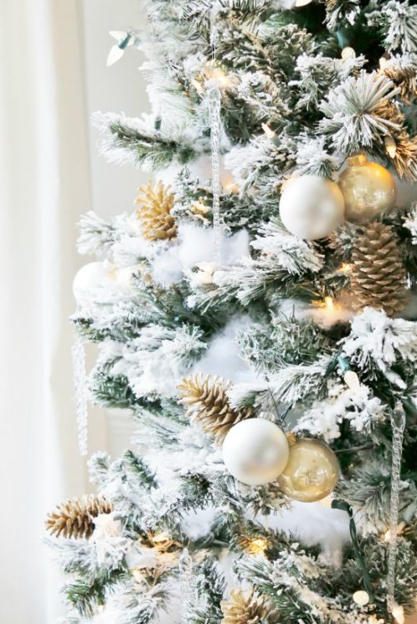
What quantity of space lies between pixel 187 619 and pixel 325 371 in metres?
0.36

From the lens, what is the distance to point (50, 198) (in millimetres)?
1230

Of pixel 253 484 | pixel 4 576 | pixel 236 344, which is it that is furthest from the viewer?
pixel 4 576

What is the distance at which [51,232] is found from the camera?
1235 mm

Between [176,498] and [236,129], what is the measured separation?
45 cm

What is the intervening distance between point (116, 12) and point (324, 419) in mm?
1106

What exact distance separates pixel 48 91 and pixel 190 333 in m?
0.63

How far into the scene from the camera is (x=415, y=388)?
648 mm

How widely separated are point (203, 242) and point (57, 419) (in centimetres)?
58

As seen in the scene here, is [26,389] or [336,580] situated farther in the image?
[26,389]

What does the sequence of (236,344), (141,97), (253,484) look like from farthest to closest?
(141,97)
(236,344)
(253,484)

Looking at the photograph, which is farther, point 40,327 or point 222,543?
point 40,327

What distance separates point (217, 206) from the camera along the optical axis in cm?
79

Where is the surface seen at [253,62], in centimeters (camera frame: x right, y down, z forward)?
(5, -28, 75)

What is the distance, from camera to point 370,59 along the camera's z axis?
2.60 feet

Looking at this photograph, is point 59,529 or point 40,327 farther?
point 40,327

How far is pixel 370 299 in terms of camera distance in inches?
27.0

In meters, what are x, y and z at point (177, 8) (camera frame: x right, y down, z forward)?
(-0.04, -0.37, 0.83)

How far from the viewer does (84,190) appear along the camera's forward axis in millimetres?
1311

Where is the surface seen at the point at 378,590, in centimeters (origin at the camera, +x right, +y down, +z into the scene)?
(19, 31, 74)

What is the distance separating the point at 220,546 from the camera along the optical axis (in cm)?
83

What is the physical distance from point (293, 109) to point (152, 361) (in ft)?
1.10

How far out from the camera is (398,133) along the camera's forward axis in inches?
26.5
